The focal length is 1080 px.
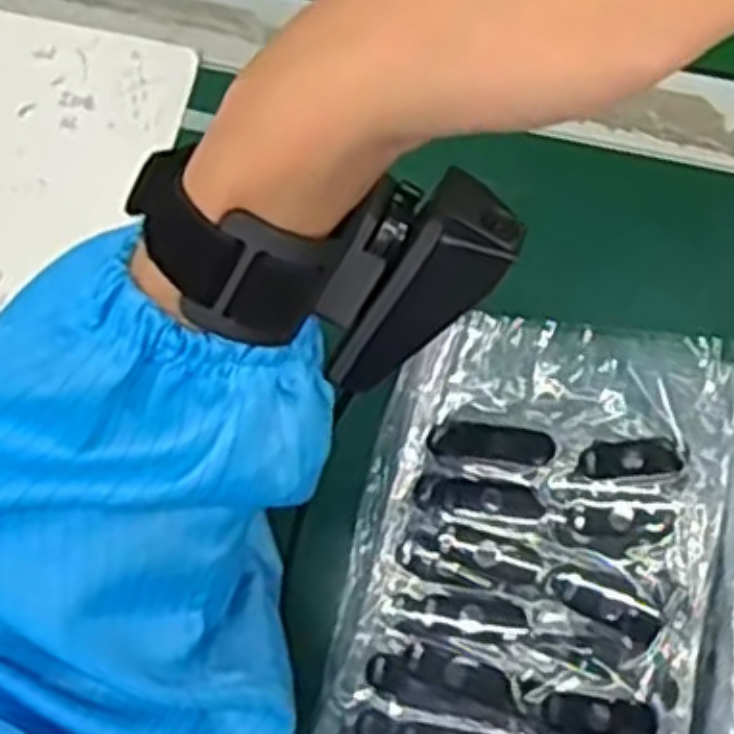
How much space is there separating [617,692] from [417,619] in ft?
0.255

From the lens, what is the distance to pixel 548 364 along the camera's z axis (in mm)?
421

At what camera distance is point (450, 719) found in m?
0.402

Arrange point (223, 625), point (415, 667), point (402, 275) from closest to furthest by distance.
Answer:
1. point (402, 275)
2. point (223, 625)
3. point (415, 667)

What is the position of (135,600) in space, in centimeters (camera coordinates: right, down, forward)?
(-6.3, 6.4, 31.0)

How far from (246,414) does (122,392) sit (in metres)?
0.032

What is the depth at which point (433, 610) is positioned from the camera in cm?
41.2

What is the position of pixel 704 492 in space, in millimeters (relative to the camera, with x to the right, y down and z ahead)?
(125, 47, 392)

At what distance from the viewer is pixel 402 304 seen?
29.3 centimetres

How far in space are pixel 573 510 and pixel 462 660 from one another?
0.068m

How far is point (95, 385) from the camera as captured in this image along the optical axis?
11.09 inches

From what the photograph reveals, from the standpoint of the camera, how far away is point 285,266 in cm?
26.8

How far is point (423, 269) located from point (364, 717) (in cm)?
20.1

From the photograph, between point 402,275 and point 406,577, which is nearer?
point 402,275

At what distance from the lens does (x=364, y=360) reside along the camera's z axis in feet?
1.015

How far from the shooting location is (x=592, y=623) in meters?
0.396

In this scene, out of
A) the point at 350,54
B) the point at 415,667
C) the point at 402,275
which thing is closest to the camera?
the point at 350,54

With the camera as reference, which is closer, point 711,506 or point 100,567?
point 100,567

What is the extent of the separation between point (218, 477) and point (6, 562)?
57mm

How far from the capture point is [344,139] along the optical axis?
0.779 feet

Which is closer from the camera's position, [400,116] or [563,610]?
[400,116]

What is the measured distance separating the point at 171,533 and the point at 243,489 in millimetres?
30

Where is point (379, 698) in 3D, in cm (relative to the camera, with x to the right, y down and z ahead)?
(0.6, 12.2, 41.0)
